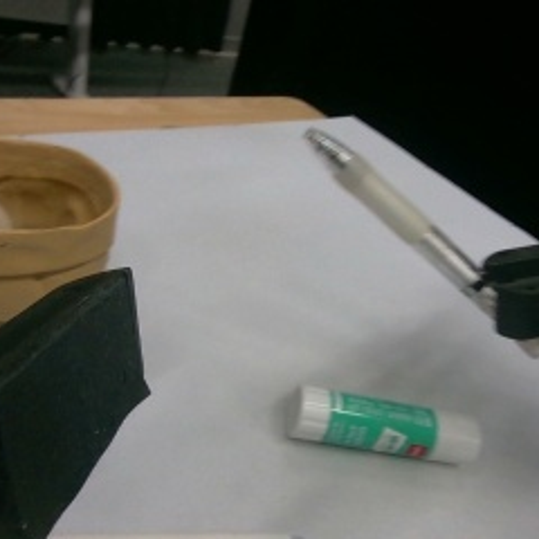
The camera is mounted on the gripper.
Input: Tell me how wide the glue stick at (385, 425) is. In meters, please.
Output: About 0.025 m
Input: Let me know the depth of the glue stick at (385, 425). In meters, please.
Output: About 0.232 m
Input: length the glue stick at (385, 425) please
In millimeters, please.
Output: About 98 mm
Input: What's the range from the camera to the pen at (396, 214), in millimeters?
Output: About 166 mm
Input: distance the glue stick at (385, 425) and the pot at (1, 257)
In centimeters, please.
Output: About 17.3 cm
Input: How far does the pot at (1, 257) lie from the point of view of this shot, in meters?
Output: About 0.169 m
